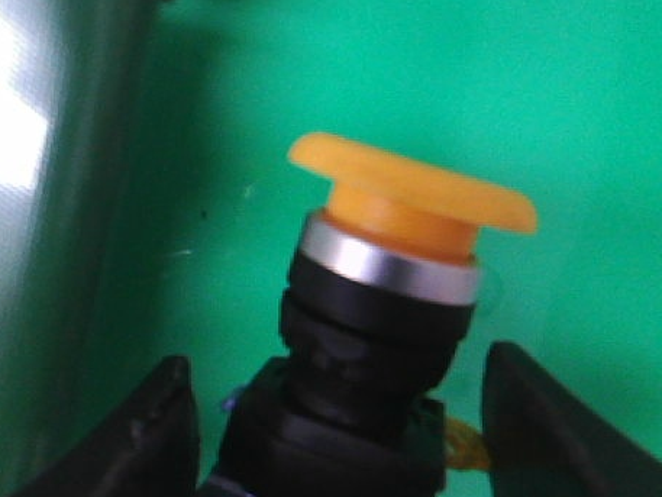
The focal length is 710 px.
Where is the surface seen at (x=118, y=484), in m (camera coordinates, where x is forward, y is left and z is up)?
(0.079, 0.023, -0.026)

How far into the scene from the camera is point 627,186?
221mm

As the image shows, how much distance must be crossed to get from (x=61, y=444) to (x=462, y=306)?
0.294 feet

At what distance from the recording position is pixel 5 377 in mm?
133

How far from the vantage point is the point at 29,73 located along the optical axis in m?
0.13

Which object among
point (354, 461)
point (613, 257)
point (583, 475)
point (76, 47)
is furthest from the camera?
point (613, 257)

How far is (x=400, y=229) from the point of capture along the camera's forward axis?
0.10m

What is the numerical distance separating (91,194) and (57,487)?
70 millimetres

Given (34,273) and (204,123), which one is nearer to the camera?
(34,273)

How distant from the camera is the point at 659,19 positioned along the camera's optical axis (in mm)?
220

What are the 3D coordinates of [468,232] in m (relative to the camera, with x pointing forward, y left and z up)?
(0.106, -0.020, 0.002)

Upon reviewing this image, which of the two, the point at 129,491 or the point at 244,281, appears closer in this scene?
the point at 129,491

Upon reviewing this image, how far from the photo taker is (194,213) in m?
0.20

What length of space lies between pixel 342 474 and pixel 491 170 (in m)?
0.14

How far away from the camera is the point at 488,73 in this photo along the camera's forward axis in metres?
0.21

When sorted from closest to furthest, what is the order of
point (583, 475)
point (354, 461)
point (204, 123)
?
point (583, 475)
point (354, 461)
point (204, 123)

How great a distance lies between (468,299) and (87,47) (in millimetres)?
83

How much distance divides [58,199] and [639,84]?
17.6cm

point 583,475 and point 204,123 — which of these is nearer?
point 583,475

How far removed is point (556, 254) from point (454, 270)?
129 millimetres

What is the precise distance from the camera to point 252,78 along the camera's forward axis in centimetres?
19.9

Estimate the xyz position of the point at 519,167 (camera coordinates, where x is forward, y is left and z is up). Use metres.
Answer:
(0.216, -0.057, 0.025)

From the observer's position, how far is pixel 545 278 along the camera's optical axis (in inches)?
8.59
